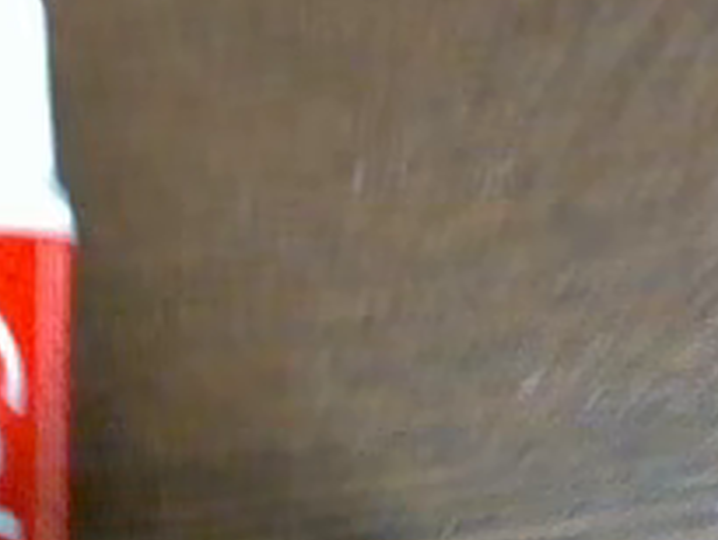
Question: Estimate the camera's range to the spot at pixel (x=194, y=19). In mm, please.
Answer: 117 mm

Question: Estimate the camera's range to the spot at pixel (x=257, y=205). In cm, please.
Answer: 11.5 cm

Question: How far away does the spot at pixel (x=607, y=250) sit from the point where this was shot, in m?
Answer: 0.122 m

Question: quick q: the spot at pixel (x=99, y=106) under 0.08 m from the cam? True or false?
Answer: false

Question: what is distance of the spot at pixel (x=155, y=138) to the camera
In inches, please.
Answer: 4.5 in

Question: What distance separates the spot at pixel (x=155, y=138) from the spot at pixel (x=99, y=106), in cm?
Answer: 0.6 cm

